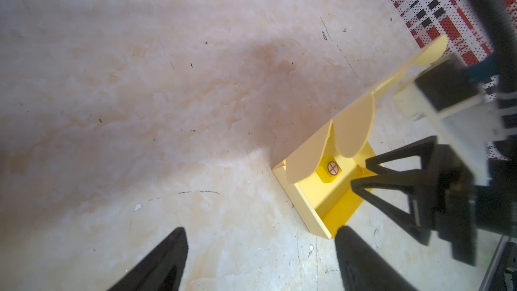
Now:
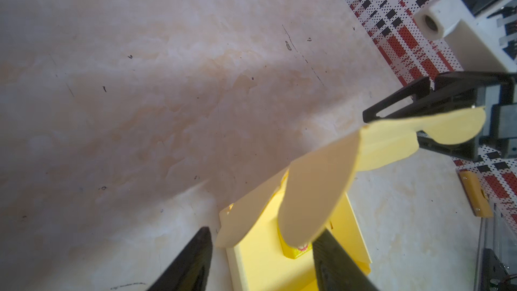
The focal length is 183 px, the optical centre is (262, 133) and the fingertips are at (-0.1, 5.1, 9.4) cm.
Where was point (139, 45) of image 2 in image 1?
[211, 34]
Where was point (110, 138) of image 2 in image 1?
[196, 99]
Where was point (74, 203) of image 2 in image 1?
[178, 137]
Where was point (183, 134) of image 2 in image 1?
[241, 102]
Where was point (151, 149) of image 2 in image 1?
[220, 110]
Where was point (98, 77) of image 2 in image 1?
[187, 57]
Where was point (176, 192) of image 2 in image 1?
[236, 140]
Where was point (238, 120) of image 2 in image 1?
[280, 95]
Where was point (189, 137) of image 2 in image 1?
[244, 104]
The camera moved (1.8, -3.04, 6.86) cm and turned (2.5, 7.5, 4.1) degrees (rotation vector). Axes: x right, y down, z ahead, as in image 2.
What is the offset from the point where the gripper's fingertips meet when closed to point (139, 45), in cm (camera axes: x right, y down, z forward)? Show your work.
Same point in image 1: (211, 34)
Lens distortion: small
With the camera's turn undone = (211, 34) rotated by (-2.5, -7.5, -4.1) degrees = (179, 44)
Parallax in x = 179 − 139 = 40 px
Pixels from centre = 179 − 262 = -83 px
Depth = (focal length × move right − pixels from centre × move ahead) / parallax = (183 × 1.8 − (-83) × 6.86) / 40 = (329.4 − (-569.38)) / 40 = 898.78 / 40 = 22.5 cm
Right of the camera ≈ -15.2 cm
Down from the camera ≈ -10.2 cm
Offset = (right, down, depth) − fingertips = (-15.2, -10.2, 22.5) − (-0.1, 5.1, 9.4) = (-15.1, -15.3, 13.1) cm
Between the fingers? no
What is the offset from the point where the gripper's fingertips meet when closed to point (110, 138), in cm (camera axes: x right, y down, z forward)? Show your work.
Same point in image 1: (196, 99)
Lens distortion: small
With the camera's turn undone = (196, 99) rotated by (-2.5, -7.5, -4.1) degrees = (166, 111)
Parallax in x = 166 − 110 = 56 px
Pixels from centre = 166 − 262 = -96 px
Depth = (focal length × move right − pixels from centre × move ahead) / parallax = (183 × 1.8 − (-96) × 6.86) / 56 = (329.4 − (-658.56)) / 56 = 987.96 / 56 = 17.6 cm
Right of the camera = (x − centre x) × depth / focal length = (110 − 262) × 17.6 / 183 = -14.6 cm
Down from the camera = (y − centre y) × depth / focal length = (138 − 133) × 17.6 / 183 = 0.5 cm
Offset = (right, down, depth) − fingertips = (-14.6, 0.5, 17.6) − (-0.1, 5.1, 9.4) = (-14.5, -4.6, 8.2) cm
Between the fingers? no
